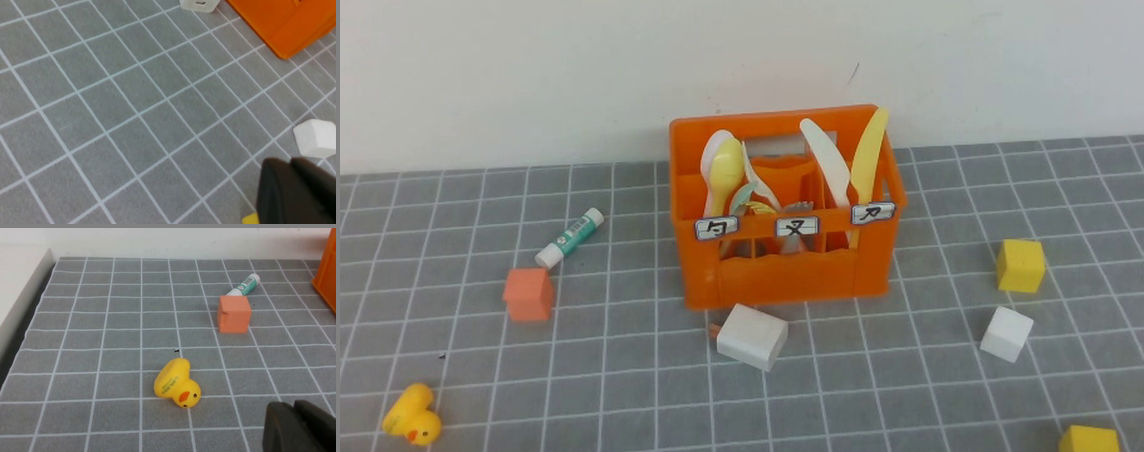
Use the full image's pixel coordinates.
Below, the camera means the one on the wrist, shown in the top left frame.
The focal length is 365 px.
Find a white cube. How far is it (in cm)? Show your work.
Pixel: (317, 137)
Edge pixels: (314, 119), (314, 157)
Size in pixels = 157 - 119 = 38 px
Real size: about 4.2 cm
Distance from the camera = focal length * real size / size in pixels = 365 * 4.2 / 38 = 40.3 cm
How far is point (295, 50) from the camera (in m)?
0.46
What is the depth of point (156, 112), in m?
0.36
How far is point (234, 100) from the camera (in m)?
0.41
